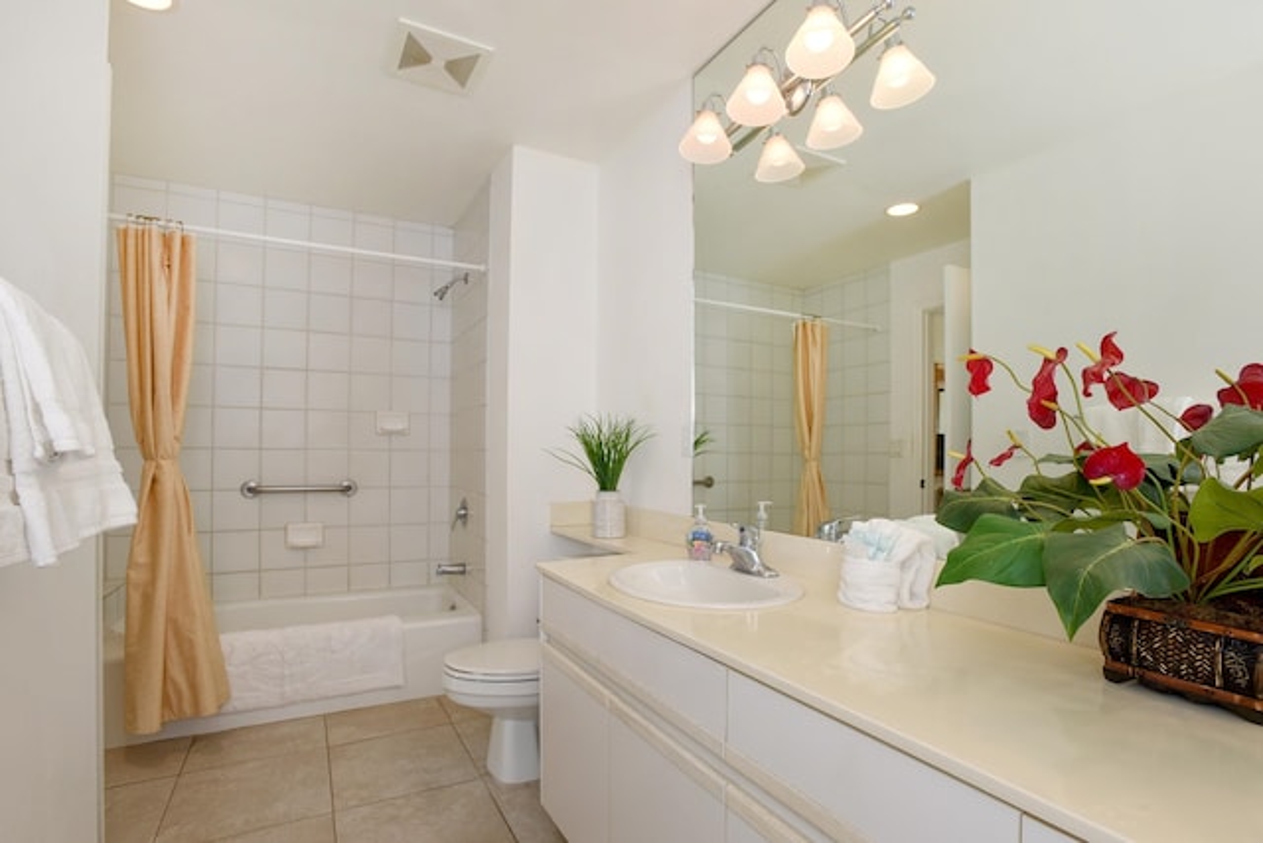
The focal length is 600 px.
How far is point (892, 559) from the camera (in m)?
1.215
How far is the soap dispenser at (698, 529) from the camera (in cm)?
170.7
